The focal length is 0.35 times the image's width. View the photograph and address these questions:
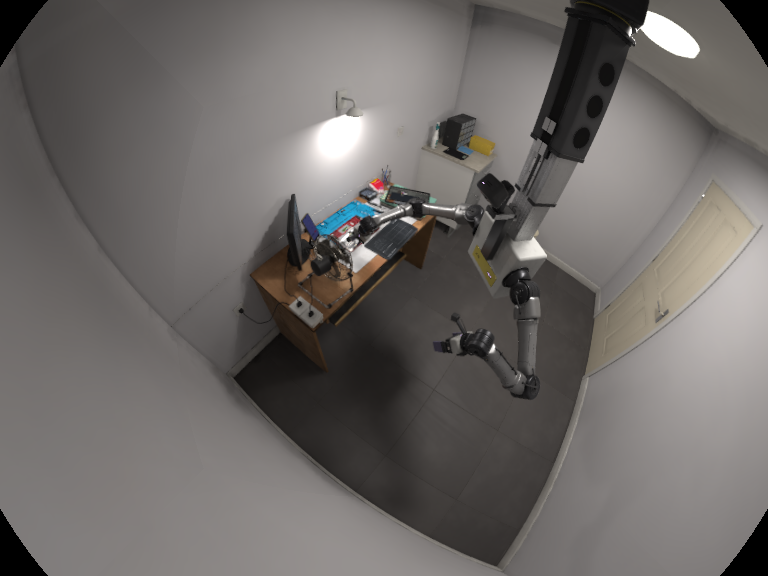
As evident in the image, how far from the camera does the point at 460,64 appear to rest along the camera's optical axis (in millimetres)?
1897

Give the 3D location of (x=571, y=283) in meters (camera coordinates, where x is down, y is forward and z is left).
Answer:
(-0.054, 2.634, -2.230)

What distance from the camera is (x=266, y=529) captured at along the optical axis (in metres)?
0.31

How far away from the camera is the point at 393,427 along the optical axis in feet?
5.50

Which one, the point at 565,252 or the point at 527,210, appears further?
the point at 565,252

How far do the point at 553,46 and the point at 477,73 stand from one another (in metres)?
0.84

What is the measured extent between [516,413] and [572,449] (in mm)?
585

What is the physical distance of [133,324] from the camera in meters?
0.56

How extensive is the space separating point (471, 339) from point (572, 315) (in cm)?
231.4

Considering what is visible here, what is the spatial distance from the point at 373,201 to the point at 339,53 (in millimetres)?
1085

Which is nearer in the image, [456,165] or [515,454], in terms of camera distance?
[515,454]

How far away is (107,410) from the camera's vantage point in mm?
204

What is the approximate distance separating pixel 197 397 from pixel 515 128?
3.10 metres

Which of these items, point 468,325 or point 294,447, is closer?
point 294,447

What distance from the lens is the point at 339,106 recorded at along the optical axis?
4.073 ft

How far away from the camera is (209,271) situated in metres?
1.17

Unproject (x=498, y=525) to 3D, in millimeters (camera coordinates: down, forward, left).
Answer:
(1678, 1228, -809)

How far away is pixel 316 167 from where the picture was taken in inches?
56.05

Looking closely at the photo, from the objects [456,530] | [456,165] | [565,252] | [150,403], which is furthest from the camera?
[565,252]

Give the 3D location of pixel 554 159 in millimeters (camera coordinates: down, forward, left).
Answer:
(-411, 664, -546)

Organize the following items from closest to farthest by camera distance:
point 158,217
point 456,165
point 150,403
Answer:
1. point 150,403
2. point 158,217
3. point 456,165

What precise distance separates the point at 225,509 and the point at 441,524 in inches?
66.47

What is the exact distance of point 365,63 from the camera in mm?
1163
